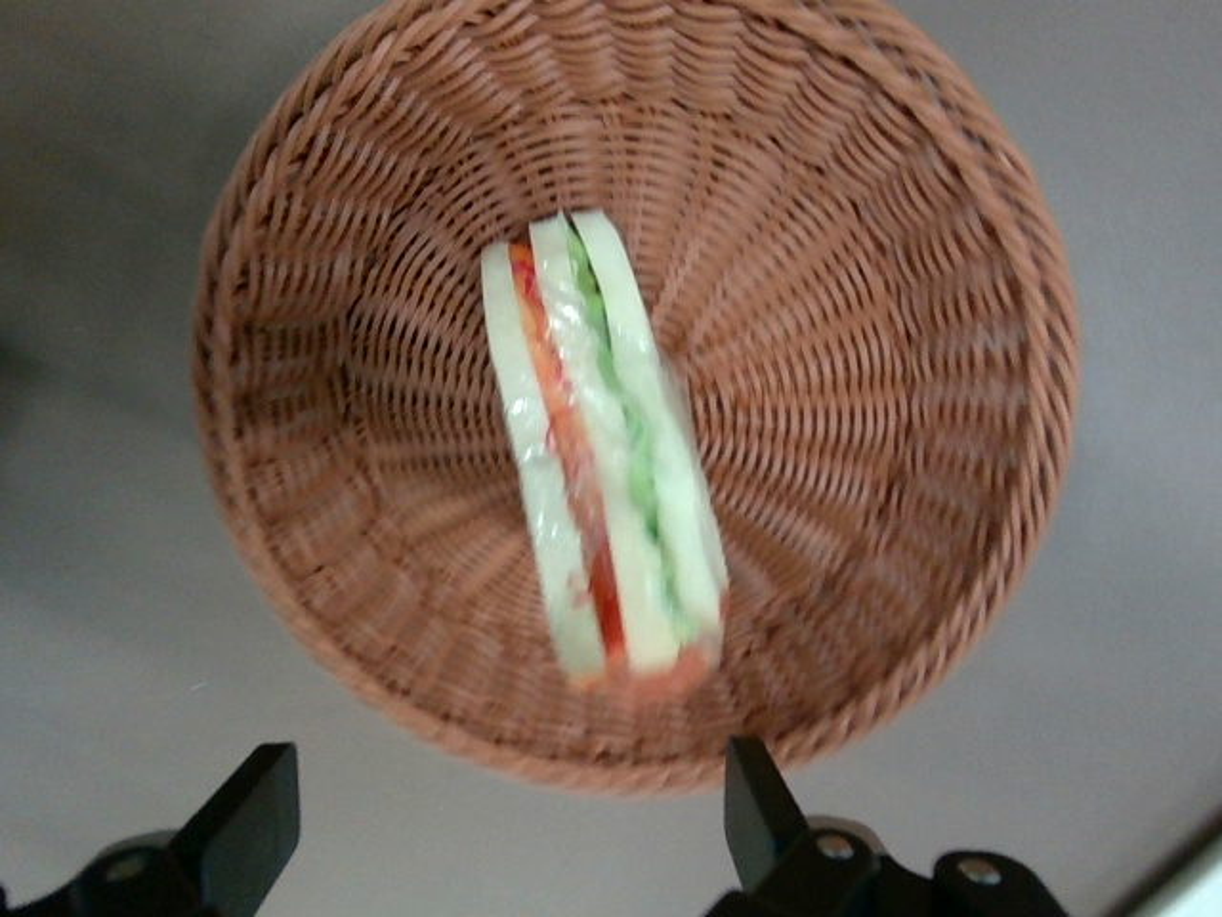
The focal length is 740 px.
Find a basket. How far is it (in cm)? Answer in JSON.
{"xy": [898, 287], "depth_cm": 26.0}
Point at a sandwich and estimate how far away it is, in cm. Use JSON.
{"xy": [602, 469], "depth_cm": 19.7}
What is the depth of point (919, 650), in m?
0.266
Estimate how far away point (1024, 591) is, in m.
0.313
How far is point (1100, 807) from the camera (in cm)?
34.6
